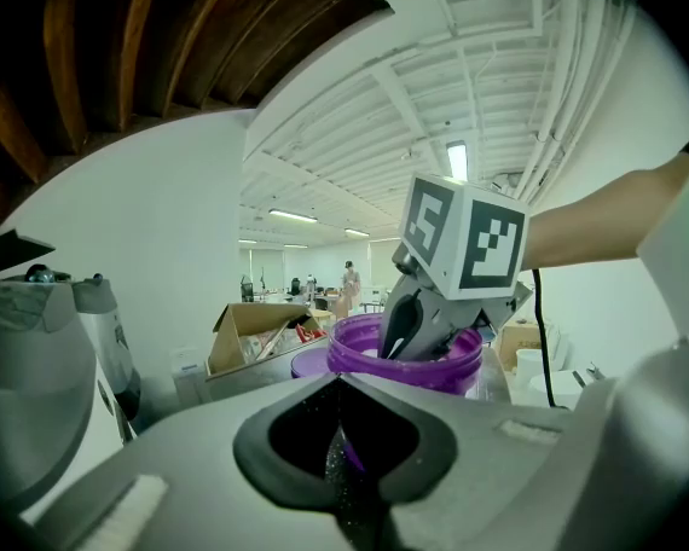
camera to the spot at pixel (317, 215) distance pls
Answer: Maybe 4.10 meters.
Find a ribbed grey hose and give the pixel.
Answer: I don't see the ribbed grey hose anywhere in the frame.
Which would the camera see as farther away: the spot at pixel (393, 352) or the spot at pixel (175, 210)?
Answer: Probably the spot at pixel (175, 210).
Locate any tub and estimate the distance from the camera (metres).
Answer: (410, 373), 0.11 meters
